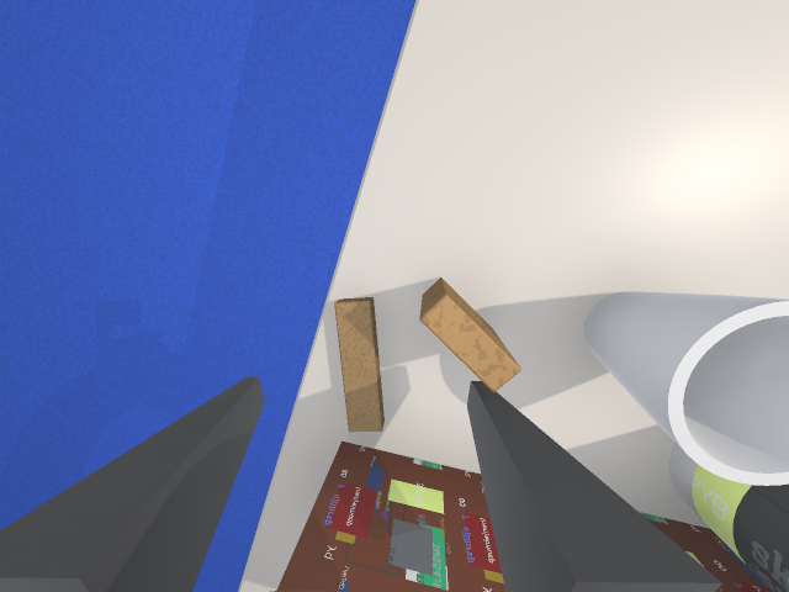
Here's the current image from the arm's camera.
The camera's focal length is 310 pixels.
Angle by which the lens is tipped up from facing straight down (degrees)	12 deg
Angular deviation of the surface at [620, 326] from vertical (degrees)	8 deg
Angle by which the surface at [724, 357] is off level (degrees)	82 deg
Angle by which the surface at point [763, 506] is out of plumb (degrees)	0 deg
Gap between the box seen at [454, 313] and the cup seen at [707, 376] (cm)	3.7 cm
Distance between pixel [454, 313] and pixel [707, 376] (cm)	11.0 cm
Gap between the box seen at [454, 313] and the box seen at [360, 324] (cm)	2.6 cm
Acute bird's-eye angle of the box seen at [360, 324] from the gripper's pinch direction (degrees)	84 deg
